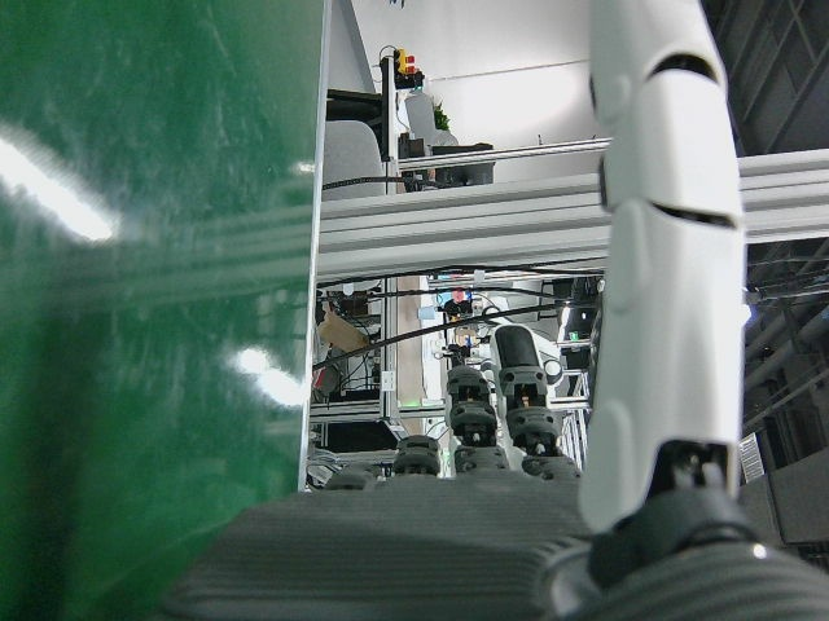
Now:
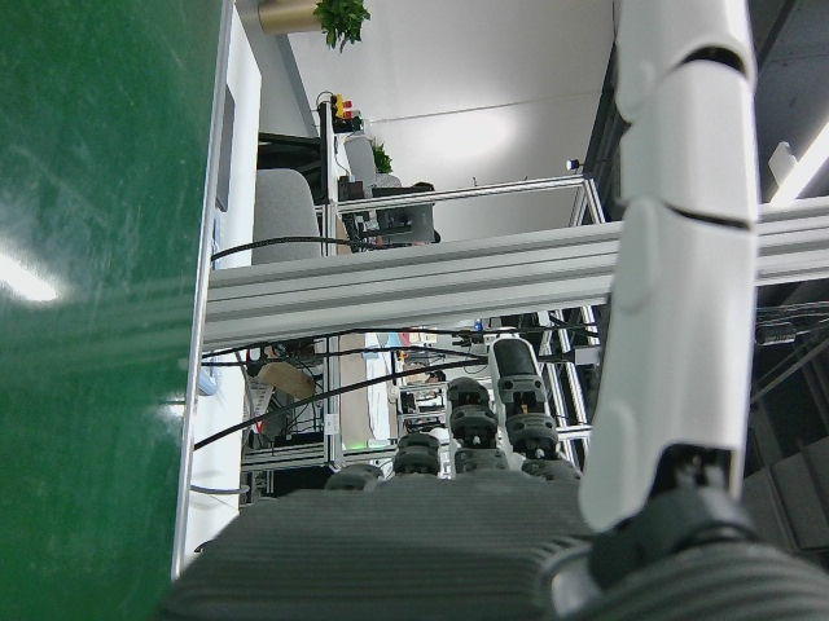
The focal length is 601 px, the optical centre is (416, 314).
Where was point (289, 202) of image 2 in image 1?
[356, 156]
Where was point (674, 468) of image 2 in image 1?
on the gripper
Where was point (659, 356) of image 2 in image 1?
on the gripper
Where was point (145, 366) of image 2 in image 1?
[278, 286]
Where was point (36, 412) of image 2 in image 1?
[201, 314]
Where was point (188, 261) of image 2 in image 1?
[306, 188]
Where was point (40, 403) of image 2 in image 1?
[204, 305]
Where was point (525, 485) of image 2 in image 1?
on the gripper
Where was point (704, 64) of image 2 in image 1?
moved
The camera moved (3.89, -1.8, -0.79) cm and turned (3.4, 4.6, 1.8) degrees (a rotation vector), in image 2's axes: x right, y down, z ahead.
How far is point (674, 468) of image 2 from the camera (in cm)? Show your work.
In image 1: it moves with the camera, so can't triangulate
Depth ~ 6.5 cm
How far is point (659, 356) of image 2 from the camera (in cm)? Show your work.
In image 1: it moves with the camera, so can't triangulate
Depth ~ 6.6 cm
